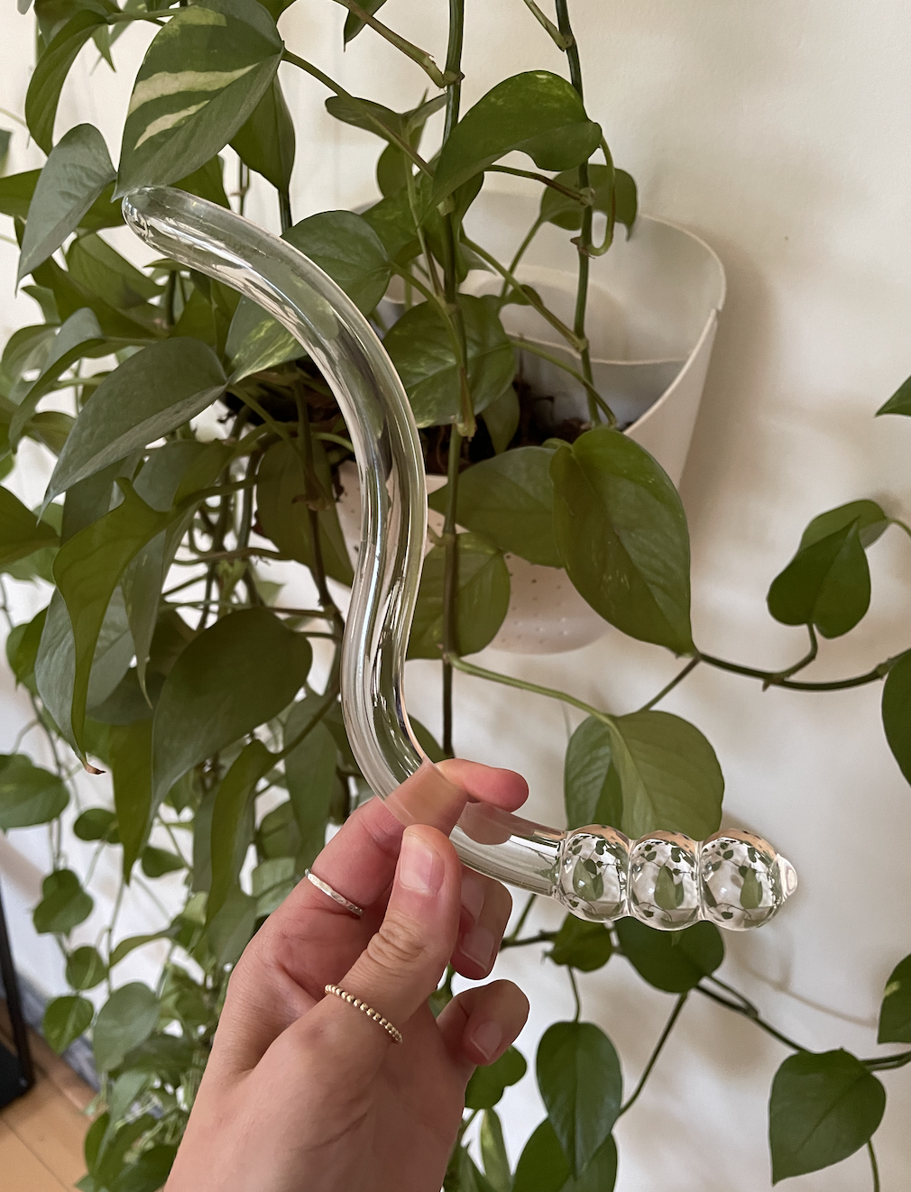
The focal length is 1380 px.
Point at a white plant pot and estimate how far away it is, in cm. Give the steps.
Pixel: (625, 366)
Edges: (521, 652), (639, 215)
Size in the image = sqrt((639 - 521)**2 + (652 - 215)**2) = 453 px
Physical size ~ 15.7 cm
Depth = focal length * physical size / size in the image = 1380 * 15.7 / 453 = 47.8 cm
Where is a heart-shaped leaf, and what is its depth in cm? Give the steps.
Pixel: (622, 537)
Edges: (584, 435), (675, 652)
Size in the image = sqrt((675 - 584)**2 + (652 - 435)**2) = 235 px
Physical size ~ 6.6 cm
Depth = focal length * physical size / size in the image = 1380 * 6.6 / 235 = 38.8 cm
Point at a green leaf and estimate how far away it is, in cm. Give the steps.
Pixel: (99, 583)
Edges: (80, 755), (128, 483)
Size in the image = sqrt((128 - 80)**2 + (755 - 483)**2) = 276 px
Physical size ~ 7.4 cm
Depth = focal length * physical size / size in the image = 1380 * 7.4 / 276 = 37.0 cm
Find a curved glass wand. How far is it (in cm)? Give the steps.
Pixel: (391, 599)
Edges: (165, 187), (659, 926)
Size in the image = sqrt((659 - 165)**2 + (926 - 187)**2) = 889 px
Physical size ~ 21.3 cm
Depth = focal length * physical size / size in the image = 1380 * 21.3 / 889 = 33.1 cm
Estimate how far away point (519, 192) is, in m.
0.491
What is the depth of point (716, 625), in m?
0.524
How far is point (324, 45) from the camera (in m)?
0.514
